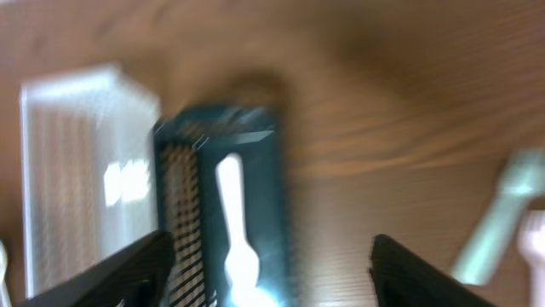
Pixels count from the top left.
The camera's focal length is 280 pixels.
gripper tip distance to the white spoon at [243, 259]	258 mm
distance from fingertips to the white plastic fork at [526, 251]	331 mm
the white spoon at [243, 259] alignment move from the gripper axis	Left 34 mm, down 185 mm
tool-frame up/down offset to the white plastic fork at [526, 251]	Down 138 mm
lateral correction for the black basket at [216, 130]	Left
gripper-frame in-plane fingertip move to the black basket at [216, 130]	Left 62 mm, down 38 mm
